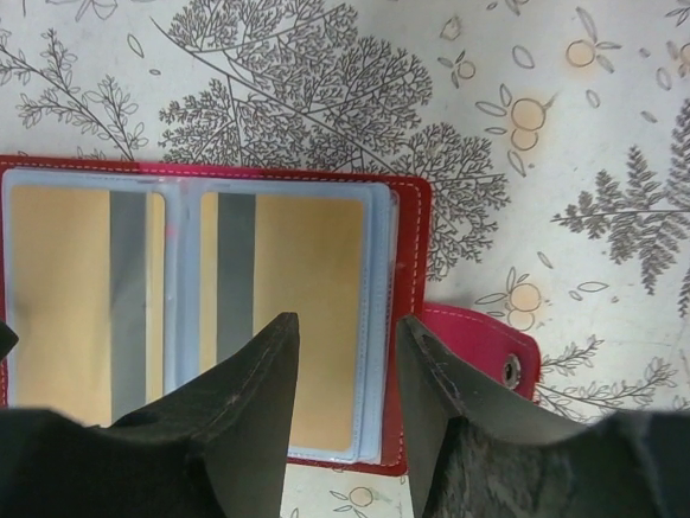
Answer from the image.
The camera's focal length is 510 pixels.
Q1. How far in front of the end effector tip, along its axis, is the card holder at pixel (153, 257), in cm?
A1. The card holder at pixel (153, 257): 3.3 centimeters.

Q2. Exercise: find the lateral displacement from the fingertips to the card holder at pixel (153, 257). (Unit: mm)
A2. It's 66 millimeters to the left.

